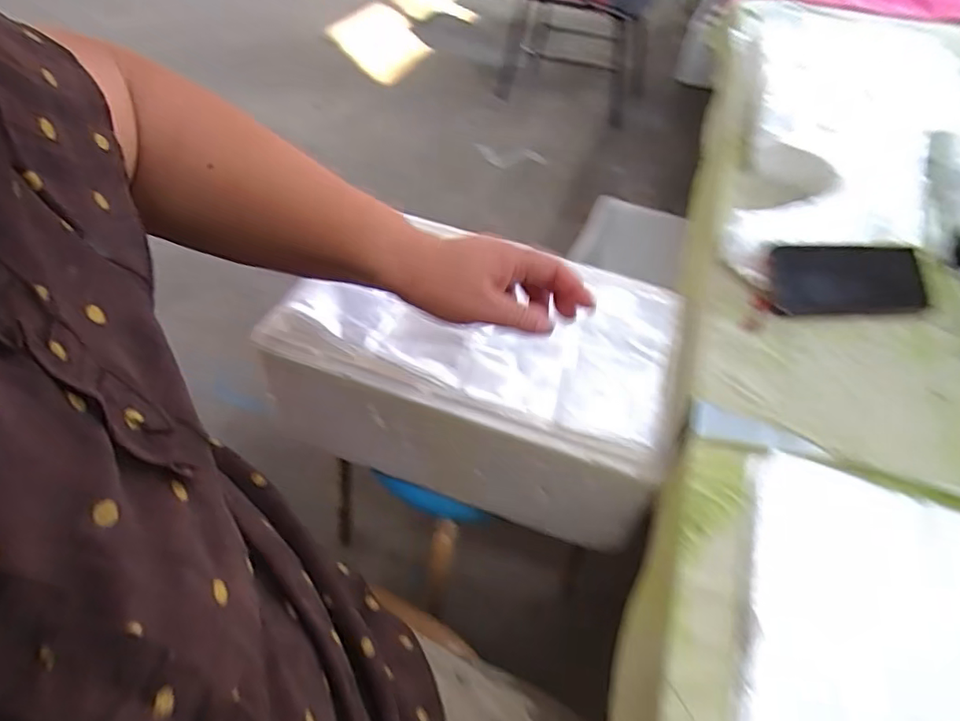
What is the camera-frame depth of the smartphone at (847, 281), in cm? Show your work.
Edges: (768, 282), (924, 282)
Physical span parallel to the image plane ≈ 15.5 cm
Span in pixels = 924 - 768 = 156 px
Focal length ≈ 580 px
Depth = focal length * physical span / span in pixels = 580 * 15.5 / 156 = 57.6 cm
